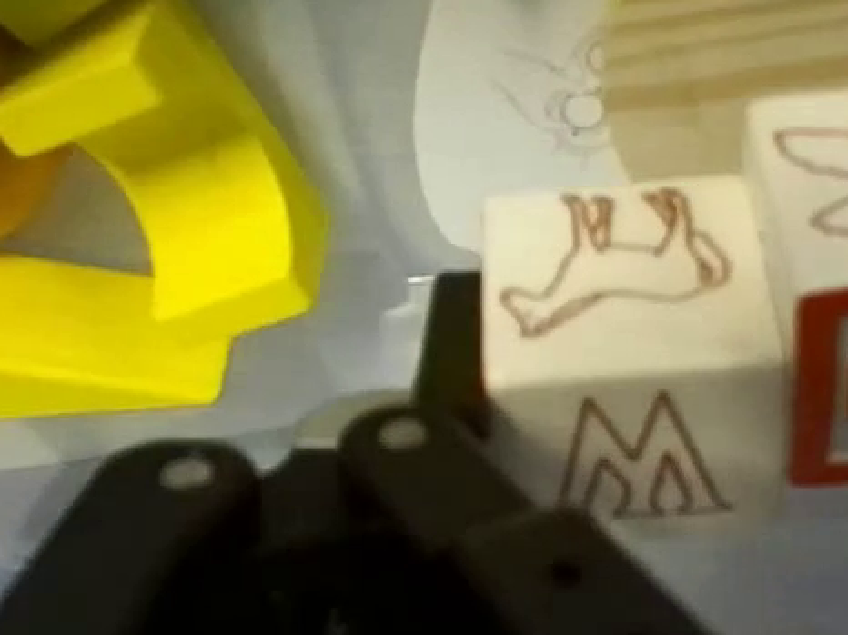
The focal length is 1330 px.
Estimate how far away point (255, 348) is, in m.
0.30
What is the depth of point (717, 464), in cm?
14.2
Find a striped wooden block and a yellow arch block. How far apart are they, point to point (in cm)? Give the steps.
Striped wooden block: pixel (837, 0), depth ~ 22.6 cm
Yellow arch block: pixel (135, 91), depth ~ 21.7 cm
Offset in the image plane ~ 11.8 cm
Depth offset = 22.6 - 21.7 = 0.9 cm
Straight-line distance = sqrt(offset in the image plane**2 + depth offset**2) = sqrt(11.8**2 + 0.9**2) = 11.8 cm
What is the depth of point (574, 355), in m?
0.14
